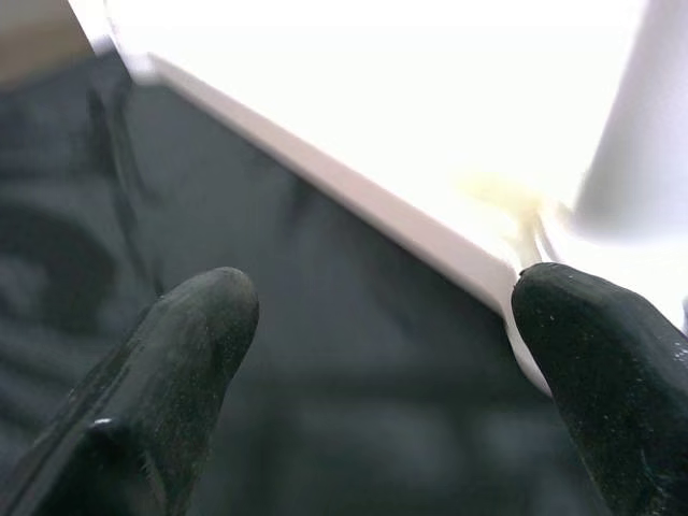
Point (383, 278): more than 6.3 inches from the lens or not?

Yep

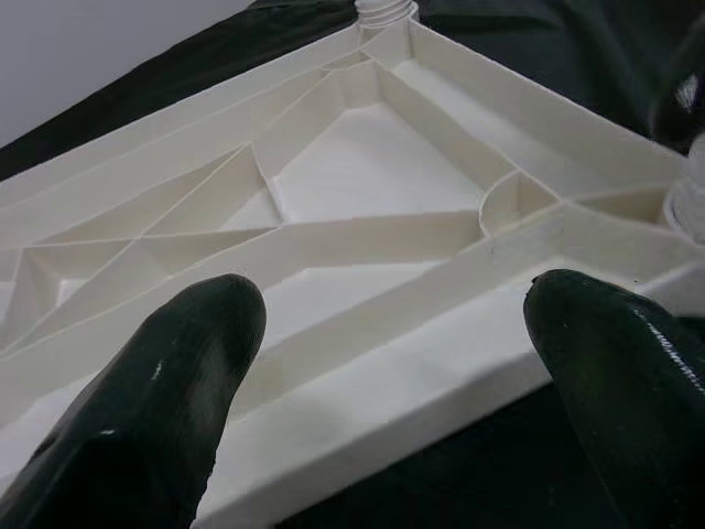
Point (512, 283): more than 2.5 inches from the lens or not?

Yep

